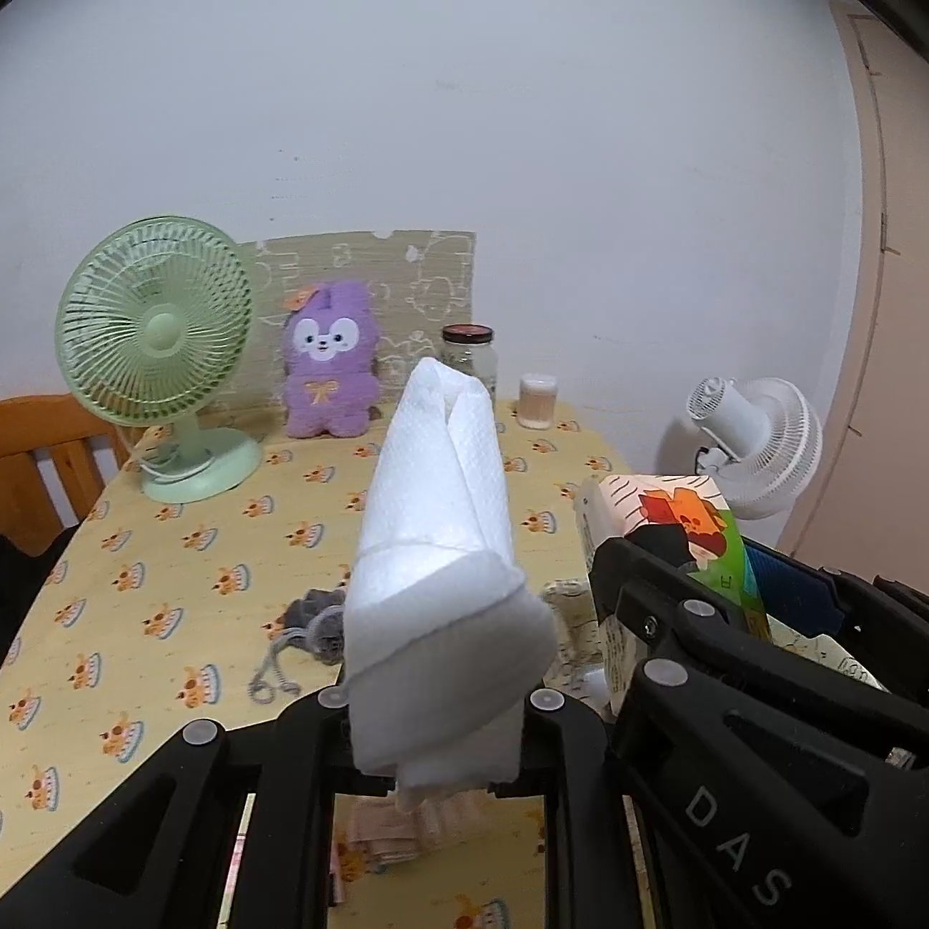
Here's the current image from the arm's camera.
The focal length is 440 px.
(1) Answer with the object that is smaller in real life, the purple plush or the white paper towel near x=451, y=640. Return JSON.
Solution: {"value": "white paper towel"}
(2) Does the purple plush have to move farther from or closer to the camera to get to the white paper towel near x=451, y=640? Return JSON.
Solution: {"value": "closer"}
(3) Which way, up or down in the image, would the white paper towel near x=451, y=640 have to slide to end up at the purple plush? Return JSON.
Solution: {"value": "up"}
